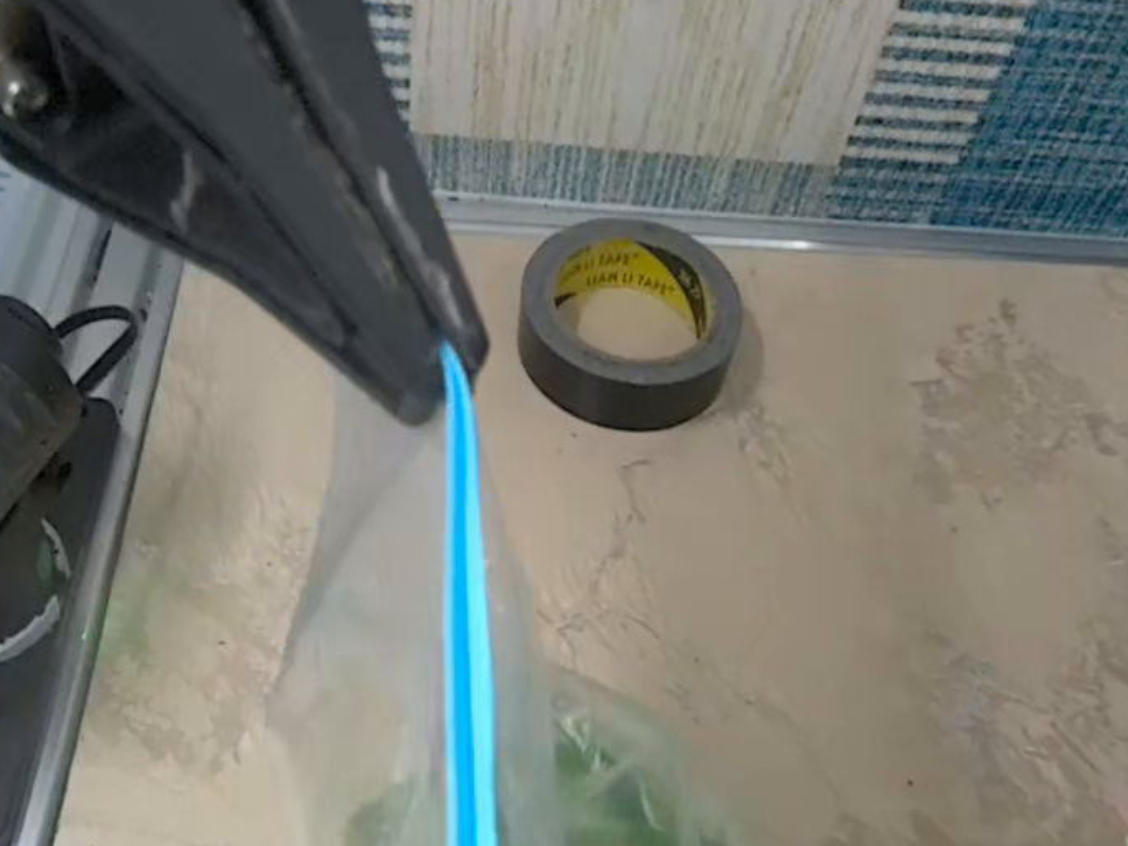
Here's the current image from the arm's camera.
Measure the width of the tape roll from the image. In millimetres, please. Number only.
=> 103
